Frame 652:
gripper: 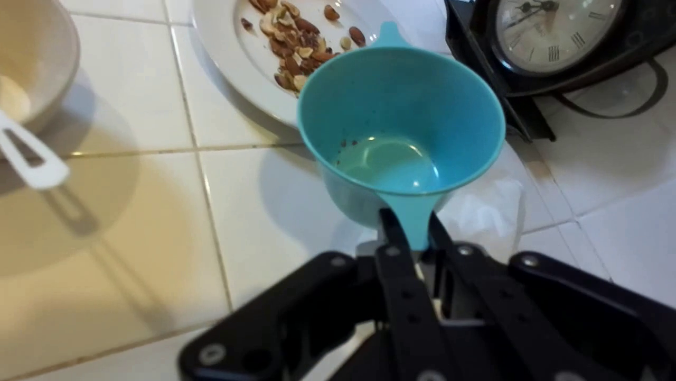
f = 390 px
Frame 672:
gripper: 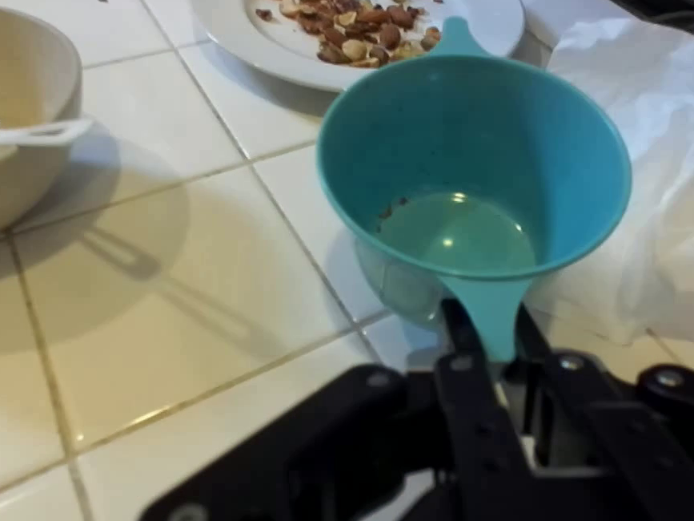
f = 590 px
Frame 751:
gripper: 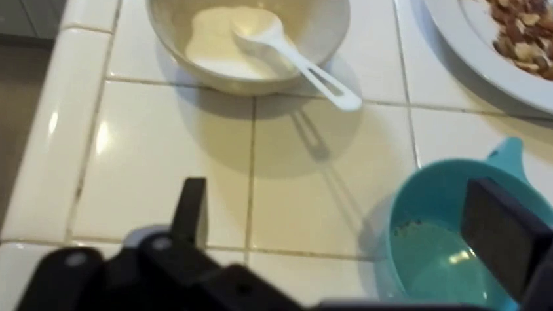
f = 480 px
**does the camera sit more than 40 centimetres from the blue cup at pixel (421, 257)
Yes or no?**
No

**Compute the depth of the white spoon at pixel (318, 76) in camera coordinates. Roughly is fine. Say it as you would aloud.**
Twenty-seven centimetres

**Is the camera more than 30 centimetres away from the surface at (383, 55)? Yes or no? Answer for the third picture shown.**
Yes

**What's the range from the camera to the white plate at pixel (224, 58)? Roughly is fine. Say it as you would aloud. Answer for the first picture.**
Twenty-eight centimetres

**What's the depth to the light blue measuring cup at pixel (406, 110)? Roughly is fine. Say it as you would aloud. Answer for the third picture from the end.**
Twenty-two centimetres

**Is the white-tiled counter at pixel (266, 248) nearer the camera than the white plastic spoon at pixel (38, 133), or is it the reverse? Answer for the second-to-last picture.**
The white plastic spoon

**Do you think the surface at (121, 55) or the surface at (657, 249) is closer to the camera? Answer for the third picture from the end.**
The surface at (121, 55)

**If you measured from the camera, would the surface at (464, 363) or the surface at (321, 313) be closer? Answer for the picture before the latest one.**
The surface at (464, 363)

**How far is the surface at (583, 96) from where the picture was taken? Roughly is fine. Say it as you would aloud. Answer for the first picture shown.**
Thirty-nine centimetres

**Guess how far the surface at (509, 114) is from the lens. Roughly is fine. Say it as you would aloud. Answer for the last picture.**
Thirty-six centimetres

